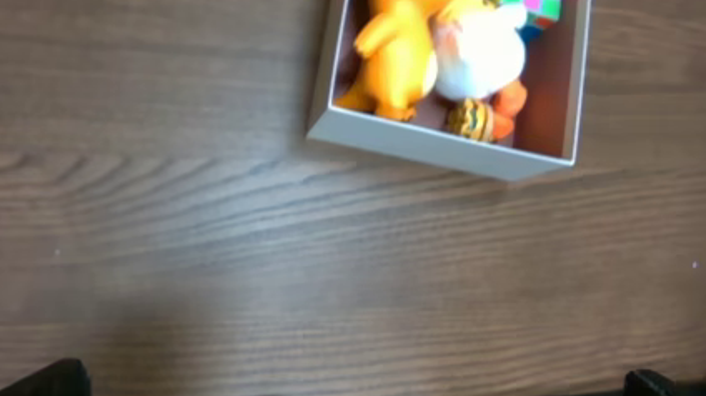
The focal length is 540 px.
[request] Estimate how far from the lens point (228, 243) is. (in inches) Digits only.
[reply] 16.5
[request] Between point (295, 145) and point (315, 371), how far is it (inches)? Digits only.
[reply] 7.1
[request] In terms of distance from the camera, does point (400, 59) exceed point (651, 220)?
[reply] no
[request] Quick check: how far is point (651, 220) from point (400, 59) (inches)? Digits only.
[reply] 12.2
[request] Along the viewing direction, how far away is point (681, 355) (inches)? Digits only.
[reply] 20.2
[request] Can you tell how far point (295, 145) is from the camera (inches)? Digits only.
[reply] 17.3
